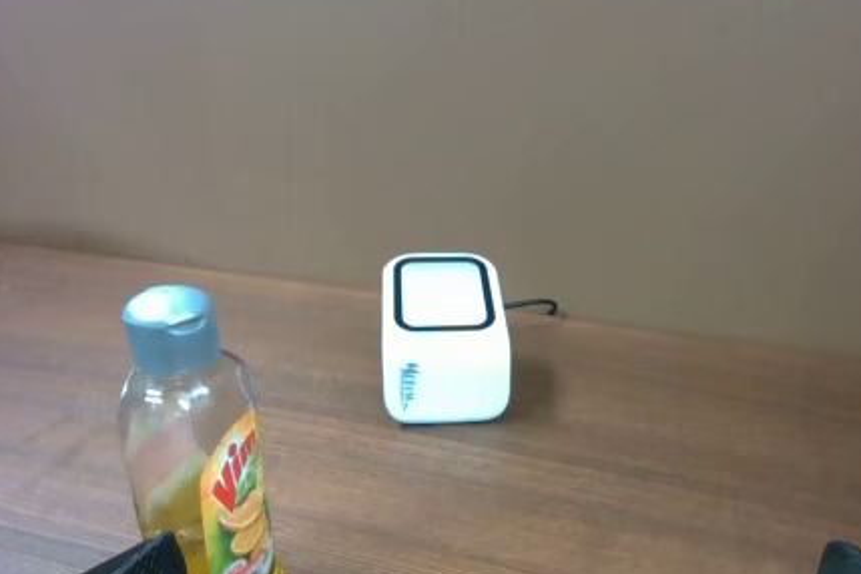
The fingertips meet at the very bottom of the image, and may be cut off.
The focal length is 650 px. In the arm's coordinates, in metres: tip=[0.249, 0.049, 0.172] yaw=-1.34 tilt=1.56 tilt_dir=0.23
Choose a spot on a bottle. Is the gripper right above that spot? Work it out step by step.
Bottle: pixel (187, 412)
Spot straight below the gripper: below the picture
Offset right in the picture ≈ -0.115 m
Offset up in the picture ≈ 0.135 m
Picture right, in the arm's axes = (cos(yaw), sin(yaw)) = (cos(-1.34), sin(-1.34)) = (0.229, -0.973)
Picture up, in the arm's axes = (-sin(yaw), cos(yaw)) = (0.973, 0.229)
Move = offset right × picture right + offset up × picture up = -0.115 × (0.229, -0.973) + 0.135 × (0.973, 0.229) = (0.105, 0.143) m
New position = tip + move = (0.249, 0.049) + (0.105, 0.143) = (0.354, 0.192) m
Distance to move = √(0.105² + 0.143²) = 0.177 m
Lined up (within 0.02 m)? 0.177 ≥ 0.02, so no
